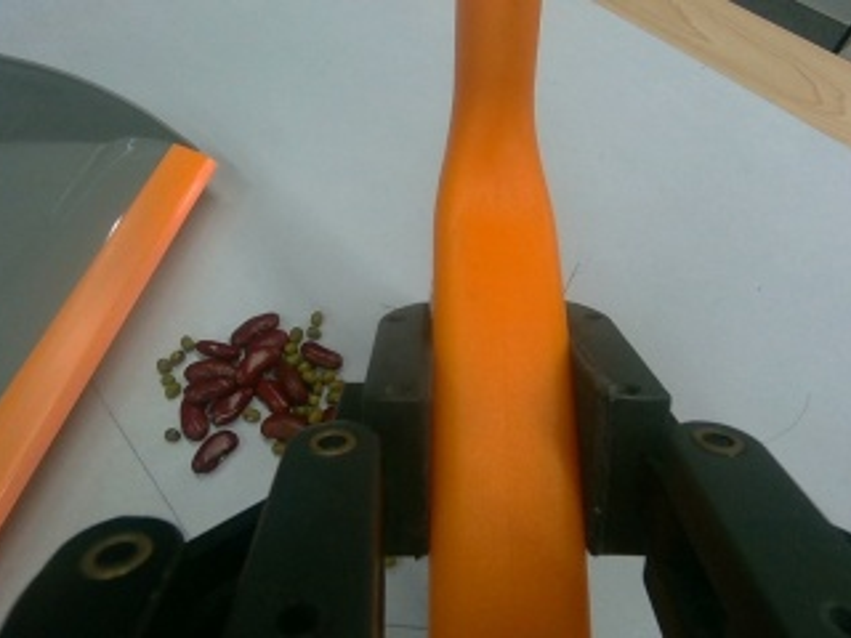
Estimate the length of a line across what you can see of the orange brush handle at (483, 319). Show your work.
Real span ≈ 2.1 cm
Edge pixels: (434, 319), (565, 319)
Apparent span = 565 - 434 = 131 px
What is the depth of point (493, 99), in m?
0.115
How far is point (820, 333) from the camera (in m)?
0.204
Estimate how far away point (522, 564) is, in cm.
7.5
